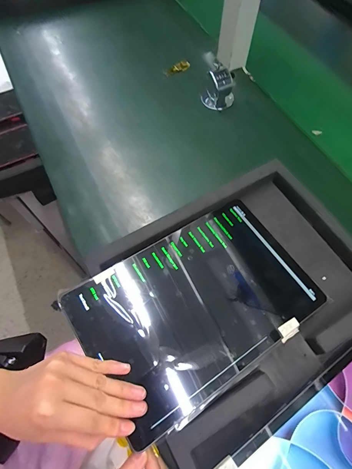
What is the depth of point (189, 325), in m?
0.310
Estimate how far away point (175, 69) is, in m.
0.524
